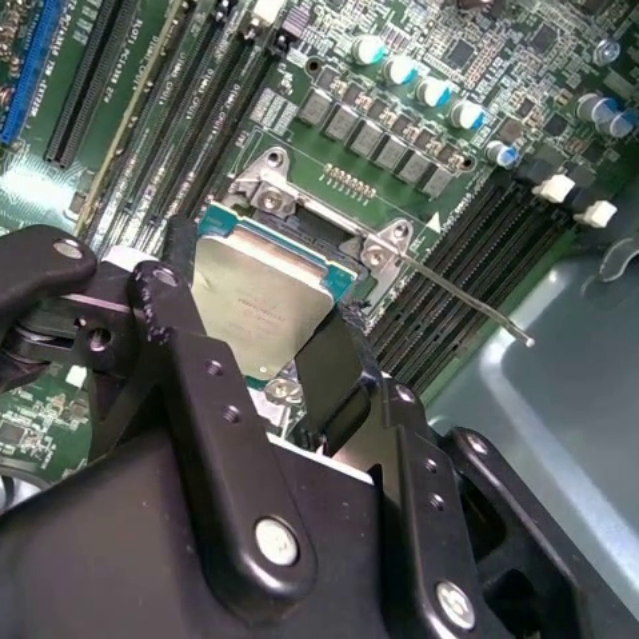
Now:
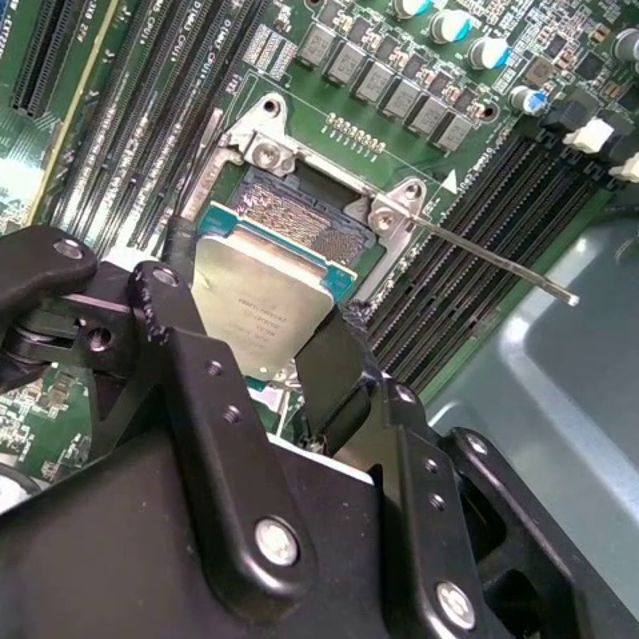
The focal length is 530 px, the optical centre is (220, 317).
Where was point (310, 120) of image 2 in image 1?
[309, 170]
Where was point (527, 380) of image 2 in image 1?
[503, 399]
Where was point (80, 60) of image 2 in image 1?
[108, 123]
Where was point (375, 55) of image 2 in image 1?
[367, 114]
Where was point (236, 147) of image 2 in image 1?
[244, 193]
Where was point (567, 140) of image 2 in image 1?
[535, 191]
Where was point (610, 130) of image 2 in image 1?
[572, 183]
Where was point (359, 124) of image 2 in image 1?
[353, 173]
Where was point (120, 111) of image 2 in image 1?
[141, 162]
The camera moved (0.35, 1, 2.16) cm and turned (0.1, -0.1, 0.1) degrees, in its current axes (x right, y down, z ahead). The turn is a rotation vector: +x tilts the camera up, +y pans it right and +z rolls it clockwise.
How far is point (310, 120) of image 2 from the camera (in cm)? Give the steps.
In image 1: (309, 170)
Lens distortion: small
Corrected for the turn = (309, 170) rotated by (-0.1, 0.1, -0.1) degrees = (310, 171)
Disparity in y = 171 - 120 = 51 px
Pixels from centre = 171 - 317 = -146 px
Depth = (focal length * move down - pixels from centre * move ahead) / disparity = (530 * 1 - (-146) * 2.16) / 51 = (530 - (-315.36)) / 51 = 845.36 / 51 = 16.6 cm
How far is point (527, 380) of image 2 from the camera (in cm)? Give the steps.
In image 1: (503, 399)
Lens distortion: small
Corrected for the turn = (503, 399) rotated by (-0.1, 0.1, -0.1) degrees = (504, 400)
Disparity in x = 504 - 527 = -23 px
Pixels from centre = 504 - 220 = 284 px
Depth = (focal length * move right - pixels from centre * move ahead) / disparity = (530 * 0.35 - 284 * 2.16) / (-23) = (185.5 - 613.44) / (-23) = -427.94 / (-23) = 18.6 cm
